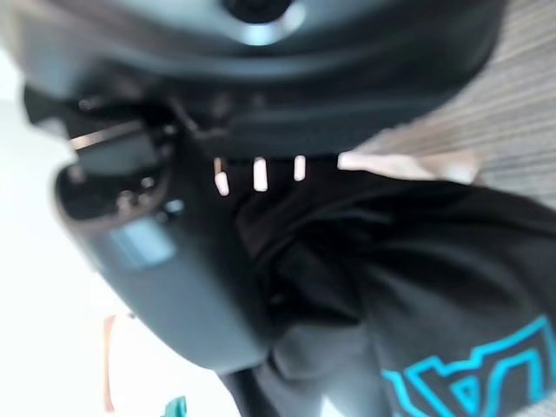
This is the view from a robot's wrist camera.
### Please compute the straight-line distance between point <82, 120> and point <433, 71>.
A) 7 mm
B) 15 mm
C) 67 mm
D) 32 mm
C

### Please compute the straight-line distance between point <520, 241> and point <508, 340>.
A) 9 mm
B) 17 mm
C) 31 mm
C

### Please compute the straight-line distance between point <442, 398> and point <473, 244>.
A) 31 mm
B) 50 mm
B

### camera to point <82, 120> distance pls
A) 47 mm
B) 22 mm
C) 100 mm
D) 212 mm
A

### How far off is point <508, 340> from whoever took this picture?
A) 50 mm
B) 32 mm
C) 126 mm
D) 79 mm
D

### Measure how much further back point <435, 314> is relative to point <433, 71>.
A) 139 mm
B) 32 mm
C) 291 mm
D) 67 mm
B

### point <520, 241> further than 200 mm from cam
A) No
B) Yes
A

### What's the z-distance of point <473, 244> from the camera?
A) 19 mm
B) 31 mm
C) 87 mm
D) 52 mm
C

